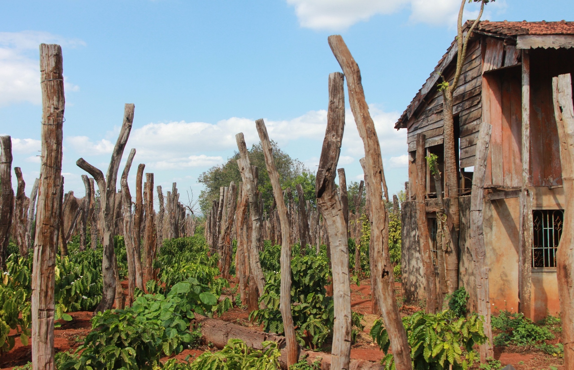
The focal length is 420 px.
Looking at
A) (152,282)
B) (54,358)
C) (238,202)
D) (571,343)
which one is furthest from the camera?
(238,202)

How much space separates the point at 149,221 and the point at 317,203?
6.51 m

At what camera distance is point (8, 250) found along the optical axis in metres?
14.6

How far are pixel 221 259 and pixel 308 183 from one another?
1788 centimetres

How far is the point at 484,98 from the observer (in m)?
8.91

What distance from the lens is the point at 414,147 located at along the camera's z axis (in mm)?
11969

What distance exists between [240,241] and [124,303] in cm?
279

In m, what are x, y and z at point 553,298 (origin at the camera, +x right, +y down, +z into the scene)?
(5.06, 2.16, 7.93)

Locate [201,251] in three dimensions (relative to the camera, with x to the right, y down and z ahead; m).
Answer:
(-2.73, 2.13, 13.30)

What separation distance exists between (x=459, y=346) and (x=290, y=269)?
238cm

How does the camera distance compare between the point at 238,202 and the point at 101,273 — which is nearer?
the point at 101,273

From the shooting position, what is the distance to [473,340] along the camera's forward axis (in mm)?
4461

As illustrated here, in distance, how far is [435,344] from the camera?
13.6 ft

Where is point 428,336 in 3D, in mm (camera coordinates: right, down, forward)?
(1409, 1517, 4176)

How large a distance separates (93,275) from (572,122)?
801 centimetres

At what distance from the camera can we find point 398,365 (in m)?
3.81

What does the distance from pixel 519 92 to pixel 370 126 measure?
6646 millimetres

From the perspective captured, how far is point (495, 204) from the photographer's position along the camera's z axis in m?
8.43

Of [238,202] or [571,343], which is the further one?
[238,202]

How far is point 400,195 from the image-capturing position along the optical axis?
31094 millimetres

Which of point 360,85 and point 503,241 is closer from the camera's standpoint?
point 360,85

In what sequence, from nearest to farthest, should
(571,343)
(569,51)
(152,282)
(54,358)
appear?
(54,358) → (571,343) → (152,282) → (569,51)

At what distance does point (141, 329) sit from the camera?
4047 millimetres
